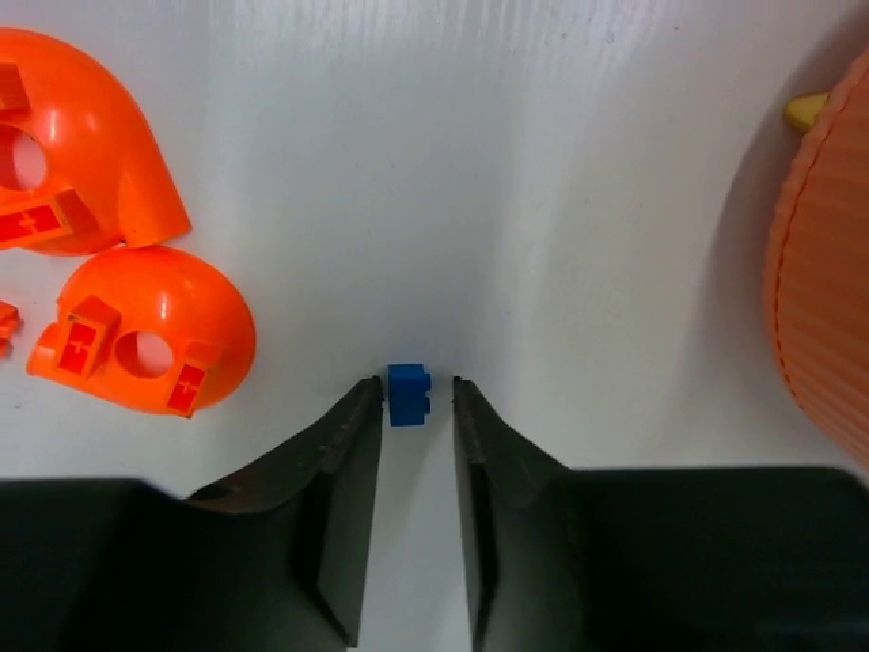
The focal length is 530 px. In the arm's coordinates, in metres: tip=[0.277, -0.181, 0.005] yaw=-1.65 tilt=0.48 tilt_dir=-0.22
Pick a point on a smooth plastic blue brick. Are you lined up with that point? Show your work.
Smooth plastic blue brick: at (409, 381)
Going straight down, the gripper lands at: (415, 392)
Gap right in the picture ≈ -0.001 m
Gap up in the picture ≈ 0.005 m
Picture right, in the arm's axes = (cos(yaw), sin(yaw)) = (cos(-1.65), sin(-1.65)) = (-0.079, -0.997)
Picture up, in the arm's axes = (-sin(yaw), cos(yaw)) = (0.997, -0.079)
Move = gap right × picture right + gap up × picture up = -0.001 × (-0.079, -0.997) + 0.005 × (0.997, -0.079) = (0.005, 0.001) m
Goal = tip + move = (0.277, -0.181) + (0.005, 0.001) = (0.282, -0.180) m
Length of the move = √(0.005² + 0.001²) = 0.005 m
Lined up (within 0.02 m)? 0.005 < 0.02, so yes
